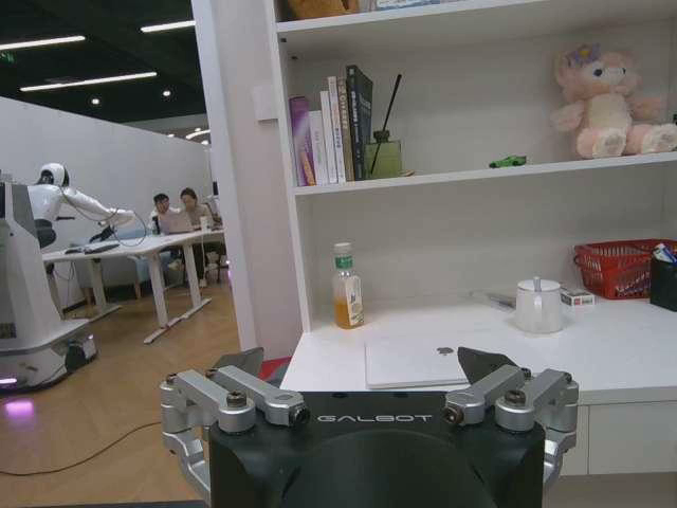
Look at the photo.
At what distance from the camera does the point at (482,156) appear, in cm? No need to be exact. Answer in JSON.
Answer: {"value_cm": 113}
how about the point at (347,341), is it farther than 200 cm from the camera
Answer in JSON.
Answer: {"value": false}
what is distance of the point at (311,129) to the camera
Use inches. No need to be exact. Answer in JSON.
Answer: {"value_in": 38}
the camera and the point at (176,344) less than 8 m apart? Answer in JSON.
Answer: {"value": true}
